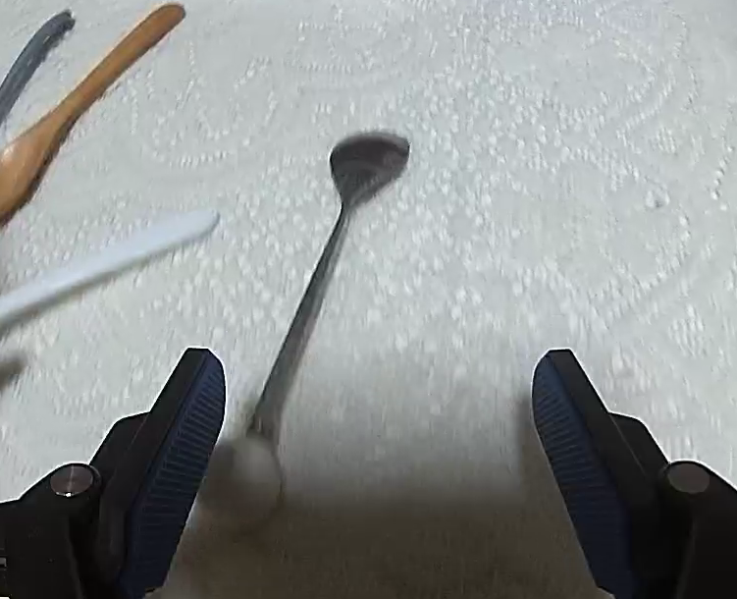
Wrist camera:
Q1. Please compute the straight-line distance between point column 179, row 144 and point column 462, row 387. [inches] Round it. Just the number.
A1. 5

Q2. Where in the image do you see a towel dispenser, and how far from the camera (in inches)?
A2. no towel dispenser in this image

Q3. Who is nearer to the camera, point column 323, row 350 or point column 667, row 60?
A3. point column 323, row 350

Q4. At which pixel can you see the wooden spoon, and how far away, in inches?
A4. column 38, row 153, 8 inches

